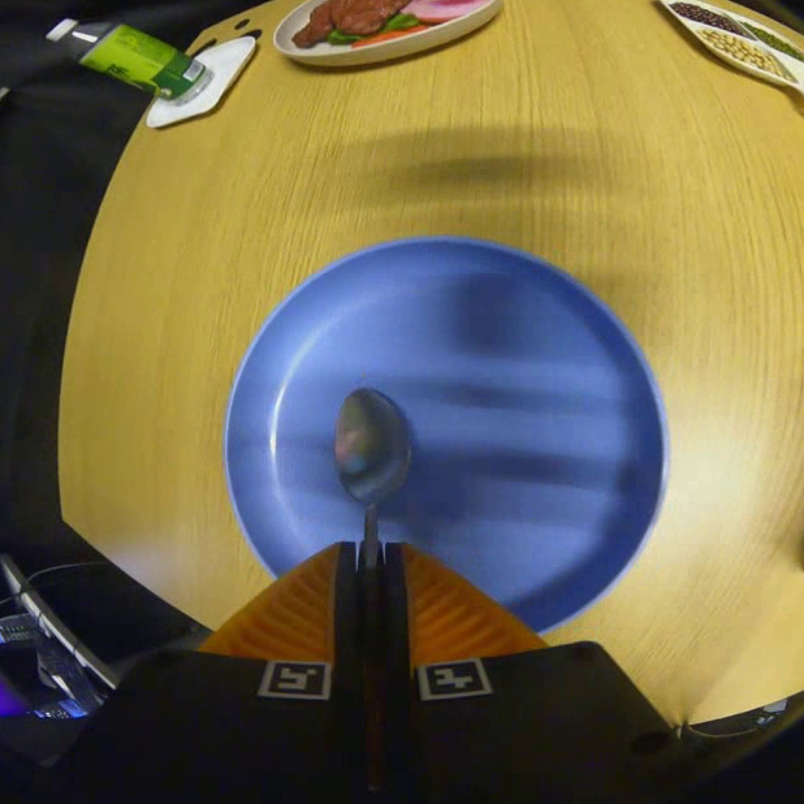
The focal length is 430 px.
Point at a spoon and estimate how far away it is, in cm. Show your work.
Pixel: (374, 442)
Opposite edges: (338, 477), (406, 477)
Apparent size = 406 - 338 = 68 px
Physical size ≈ 3.1 cm
Depth = focal length × physical size / apparent size = 430 × 3.1 / 68 = 19.6 cm
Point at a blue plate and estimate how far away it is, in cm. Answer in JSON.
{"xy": [444, 319], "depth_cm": 19.2}
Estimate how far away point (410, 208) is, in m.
0.215
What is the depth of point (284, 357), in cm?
21.7
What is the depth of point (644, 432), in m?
0.141
